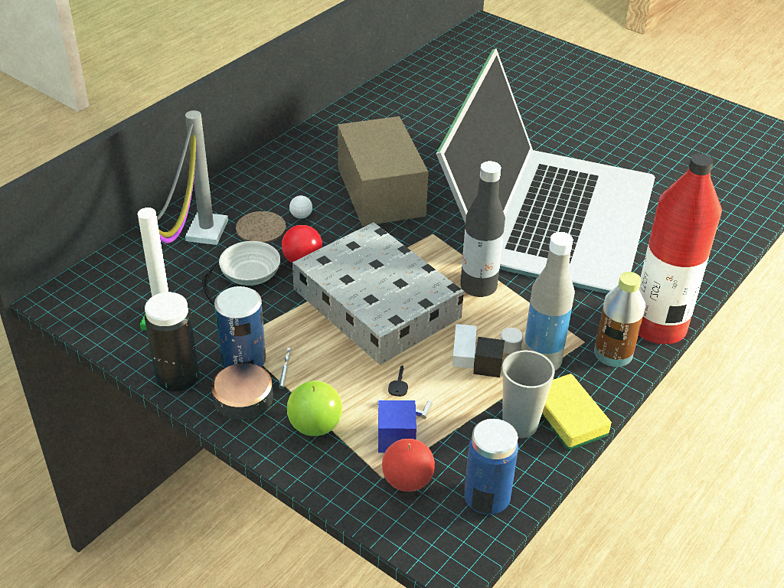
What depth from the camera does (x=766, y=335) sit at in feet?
8.496

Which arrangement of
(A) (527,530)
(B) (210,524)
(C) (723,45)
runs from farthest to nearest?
(C) (723,45) → (B) (210,524) → (A) (527,530)

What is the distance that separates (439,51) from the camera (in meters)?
2.279

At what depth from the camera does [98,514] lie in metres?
2.078

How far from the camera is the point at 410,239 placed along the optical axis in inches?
70.62

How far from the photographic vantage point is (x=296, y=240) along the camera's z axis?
1.690 meters

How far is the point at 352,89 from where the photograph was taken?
2.152m

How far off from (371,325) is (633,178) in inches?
25.79

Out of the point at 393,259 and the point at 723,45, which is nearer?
the point at 393,259

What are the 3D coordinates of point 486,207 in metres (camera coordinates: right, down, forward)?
(0.142, -0.129, 1.580)

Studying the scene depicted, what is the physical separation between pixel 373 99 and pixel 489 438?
1016 millimetres

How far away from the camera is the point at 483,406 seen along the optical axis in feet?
4.948

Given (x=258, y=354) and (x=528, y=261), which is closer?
(x=258, y=354)

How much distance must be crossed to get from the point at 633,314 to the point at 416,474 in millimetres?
405

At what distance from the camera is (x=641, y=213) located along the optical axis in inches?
72.55

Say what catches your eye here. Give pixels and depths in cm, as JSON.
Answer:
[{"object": "bottle", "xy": [620, 321], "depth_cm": 151.7}]

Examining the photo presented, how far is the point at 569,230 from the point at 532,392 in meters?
0.488

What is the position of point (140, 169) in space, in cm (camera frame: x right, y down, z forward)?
(-41.9, -20.7, 175.5)
